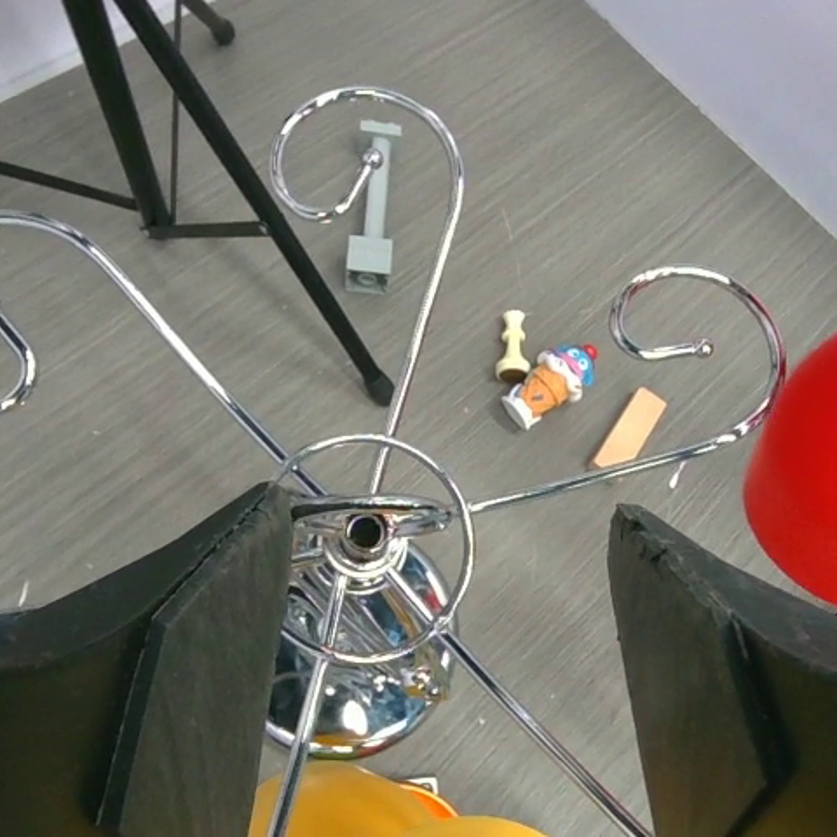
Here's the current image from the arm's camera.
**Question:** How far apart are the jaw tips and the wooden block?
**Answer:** 42.2 centimeters.

